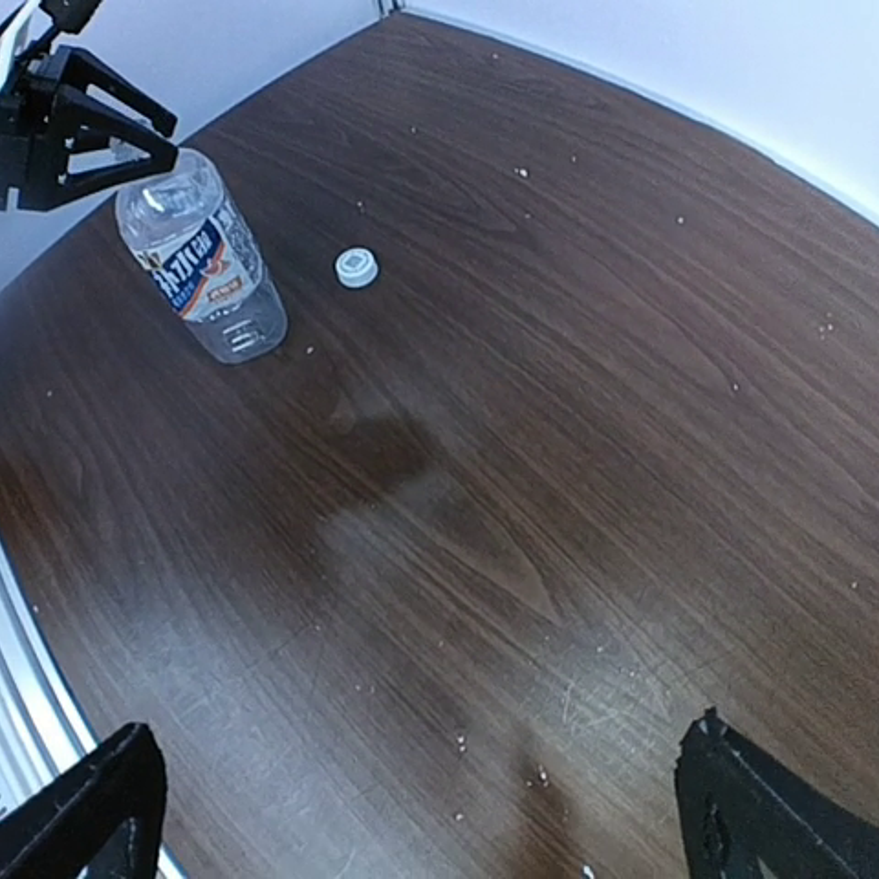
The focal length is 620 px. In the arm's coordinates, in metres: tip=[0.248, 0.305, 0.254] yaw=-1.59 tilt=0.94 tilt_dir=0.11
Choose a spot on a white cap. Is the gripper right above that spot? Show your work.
White cap: at (356, 266)
Spot straight below the gripper: (502, 757)
Gap right in the picture ~ -0.084 m
Gap up in the picture ~ 0.342 m
Picture right, in the arm's axes = (cos(yaw), sin(yaw)) = (cos(-1.59), sin(-1.59)) = (-0.019, -1.000)
Picture up, in the arm's axes = (-sin(yaw), cos(yaw)) = (1.000, -0.019)
Move = gap right * picture right + gap up * picture up = -0.084 * (-0.019, -1.000) + 0.342 * (1.000, -0.019) = (0.344, 0.078) m
New position = tip + move = (0.248, 0.305) + (0.344, 0.078) = (0.592, 0.383) m
Distance to move = sqrt(0.344**2 + 0.078**2) = 0.353 m
Lined up (within 0.02 m)? 0.353 >= 0.02, so no
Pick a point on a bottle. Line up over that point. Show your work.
Bottle: at (185, 229)
Spot straight below the gripper: (502, 757)
Gap right in the picture ~ -0.150 m
Gap up in the picture ~ 0.271 m
Picture right, in the arm's axes = (cos(yaw), sin(yaw)) = (cos(-1.59), sin(-1.59)) = (-0.019, -1.000)
Picture up, in the arm's axes = (-sin(yaw), cos(yaw)) = (1.000, -0.019)
Move = gap right * picture right + gap up * picture up = -0.150 * (-0.019, -1.000) + 0.271 * (1.000, -0.019) = (0.274, 0.145) m
New position = tip + move = (0.248, 0.305) + (0.274, 0.145) = (0.522, 0.450) m
Distance to move = sqrt(0.274**2 + 0.145**2) = 0.310 m
Lined up to begin with (within 0.02 m)? 0.310 >= 0.02, so no
